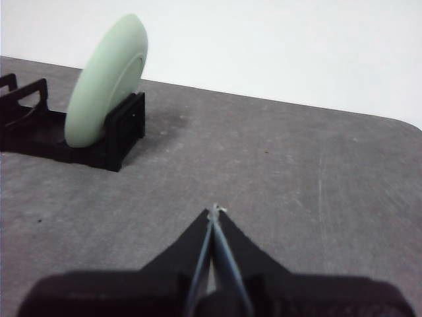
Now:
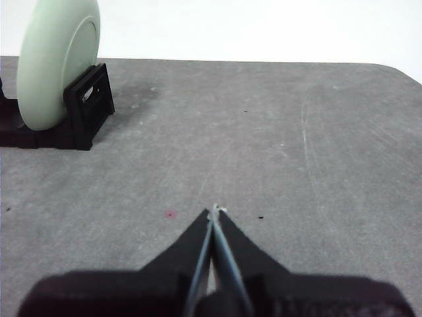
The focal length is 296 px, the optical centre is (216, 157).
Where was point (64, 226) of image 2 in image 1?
[89, 245]
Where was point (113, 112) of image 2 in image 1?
[143, 136]
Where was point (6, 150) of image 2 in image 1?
[42, 160]
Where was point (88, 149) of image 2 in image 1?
[117, 171]
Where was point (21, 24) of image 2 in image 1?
[69, 38]
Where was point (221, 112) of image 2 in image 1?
[243, 150]
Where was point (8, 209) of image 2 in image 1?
[40, 220]
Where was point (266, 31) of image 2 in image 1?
[294, 75]
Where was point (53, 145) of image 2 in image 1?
[86, 162]
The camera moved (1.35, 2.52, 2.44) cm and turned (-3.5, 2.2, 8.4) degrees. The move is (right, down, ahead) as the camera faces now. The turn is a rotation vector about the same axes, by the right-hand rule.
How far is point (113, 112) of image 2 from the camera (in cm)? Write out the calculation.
In image 1: (143, 136)
Lens distortion: small
Without the rotation = (143, 136) rotated by (3.5, -2.2, -8.4) degrees = (127, 129)
Disparity in y = 129 - 112 = 17 px
Pixels from centre = 129 - 157 = -28 px
Depth = (focal length × move down - pixels from centre × move ahead) / disparity = (296 × 2.52 - (-28) × 2.44) / 17 = (745.92 - (-68.32)) / 17 = 814.24 / 17 = 47.9 cm
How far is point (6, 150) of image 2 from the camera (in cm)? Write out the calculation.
In image 1: (42, 160)
Lens distortion: small
Without the rotation = (42, 160) rotated by (3.5, -2.2, -8.4) degrees = (28, 169)
Disparity in x = 28 - 6 = 22 px
Pixels from centre = 28 - 216 = -188 px
Depth = (focal length × move right - pixels from centre × move ahead) / disparity = (296 × 1.35 - (-188) × 2.44) / 22 = (399.6 - (-458.72)) / 22 = 858.32 / 22 = 39.0 cm
